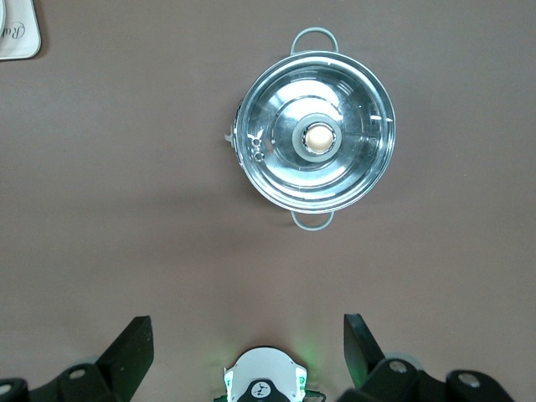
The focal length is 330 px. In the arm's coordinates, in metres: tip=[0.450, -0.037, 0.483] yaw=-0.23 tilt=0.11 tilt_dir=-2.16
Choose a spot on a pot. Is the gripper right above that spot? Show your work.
Pot: pixel (311, 137)
Where the gripper would land: (269, 190)
Gap right in the image: about 0.061 m
Gap up in the image: about 0.083 m
Image right, in the arm's axes = (cos(yaw), sin(yaw)) = (cos(-0.23), sin(-0.23)) = (0.974, -0.228)
Image up, in the arm's axes = (-sin(yaw), cos(yaw)) = (0.228, 0.974)
Move = gap right * image right + gap up * image up = 0.061 * (0.974, -0.228) + 0.083 * (0.228, 0.974) = (0.078, 0.067) m
Goal = tip + move = (0.450, -0.037) + (0.078, 0.067) = (0.528, 0.030) m
Distance to move = sqrt(0.078^2 + 0.067^2) = 0.103 m
Lined up (within 0.02 m)? 0.103 >= 0.02, so no
